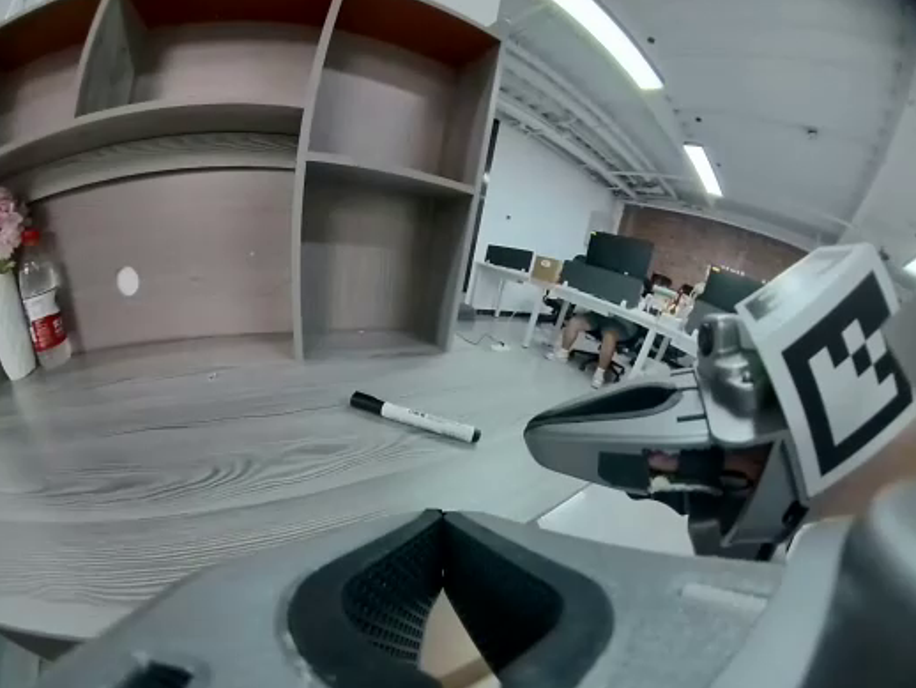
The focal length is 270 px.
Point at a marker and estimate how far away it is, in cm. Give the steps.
Location: (412, 416)
Endpoints: (350, 398), (478, 438)
Size in pixels = √((478 - 350)² + (438 - 398)²) = 134 px
Actual size ≈ 14.7 cm
Distance = focal length × actual size / size in pixels = 270 × 14.7 / 134 = 29.6 cm
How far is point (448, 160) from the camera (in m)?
0.396
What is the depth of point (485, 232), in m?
3.330
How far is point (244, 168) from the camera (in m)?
0.283
